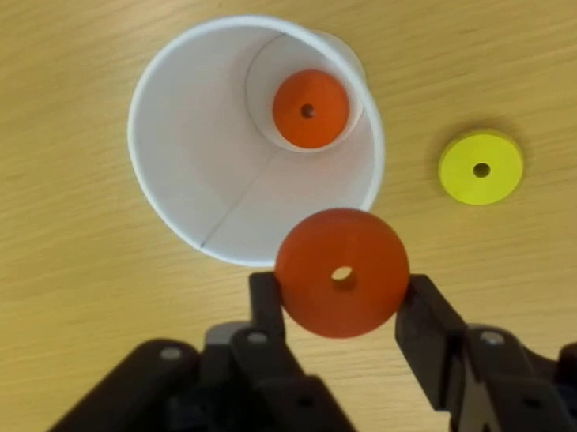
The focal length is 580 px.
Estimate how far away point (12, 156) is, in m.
0.36
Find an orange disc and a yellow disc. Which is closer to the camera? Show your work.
Orange disc: at (342, 249), depth: about 16.0 cm
Yellow disc: at (462, 167), depth: about 27.5 cm
Depths: 16.0 < 27.5
Closer to the camera: orange disc
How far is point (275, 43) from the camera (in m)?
0.28
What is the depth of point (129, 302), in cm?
38.3
